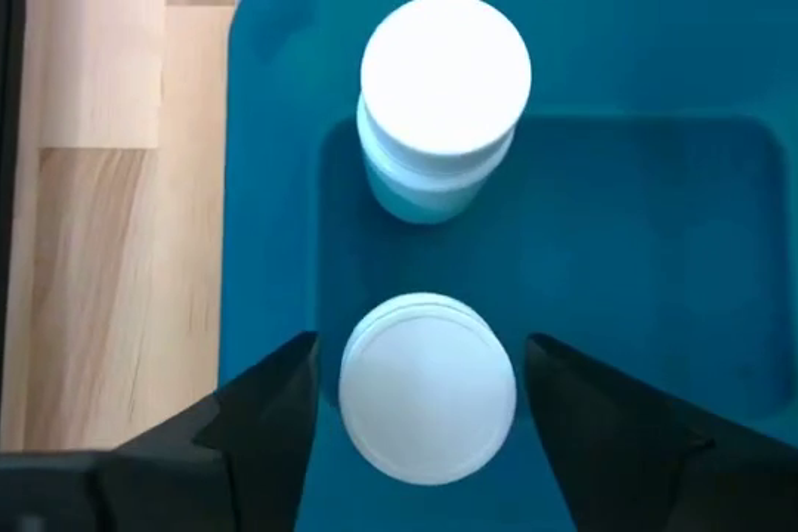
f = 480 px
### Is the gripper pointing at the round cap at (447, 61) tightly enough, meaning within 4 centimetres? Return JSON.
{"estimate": false}

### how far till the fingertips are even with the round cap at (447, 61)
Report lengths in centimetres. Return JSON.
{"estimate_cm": 0.9}

